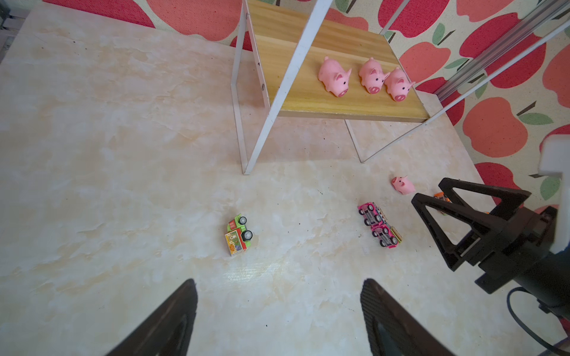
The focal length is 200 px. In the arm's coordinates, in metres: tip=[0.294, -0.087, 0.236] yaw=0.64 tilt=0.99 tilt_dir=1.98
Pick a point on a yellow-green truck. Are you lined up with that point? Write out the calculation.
Yellow-green truck: pixel (238, 234)
Spot straight below the gripper: (229, 286)
Gap right in the picture ≈ 0.003 m
Gap up in the picture ≈ 0.063 m
Picture right, in the arm's axes = (cos(yaw), sin(yaw)) = (cos(0.64), sin(0.64)) = (0.802, 0.597)
Picture up, in the arm's axes = (-sin(yaw), cos(yaw)) = (-0.597, 0.802)
Move = gap right × picture right + gap up × picture up = 0.003 × (0.802, 0.597) + 0.063 × (-0.597, 0.802) = (-0.035, 0.052) m
Goal = tip + move = (0.294, -0.087) + (-0.035, 0.052) = (0.259, -0.035) m
Distance to move = √((-0.035)² + 0.052²) = 0.063 m
Lined up (within 0.02 m)? 0.063 ≥ 0.02, so no
